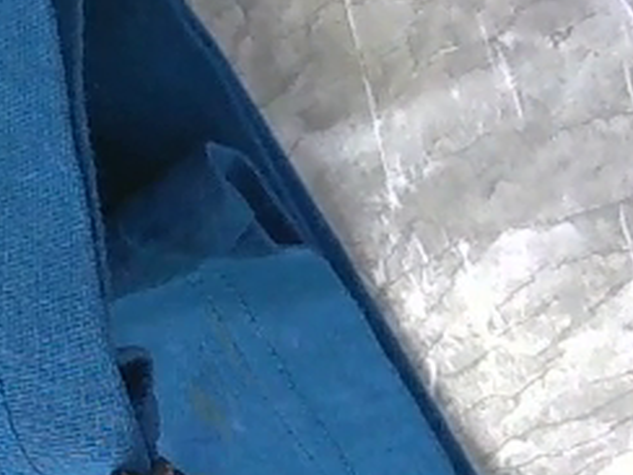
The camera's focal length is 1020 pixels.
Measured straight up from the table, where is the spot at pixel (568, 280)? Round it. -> It's 0.00 m up.
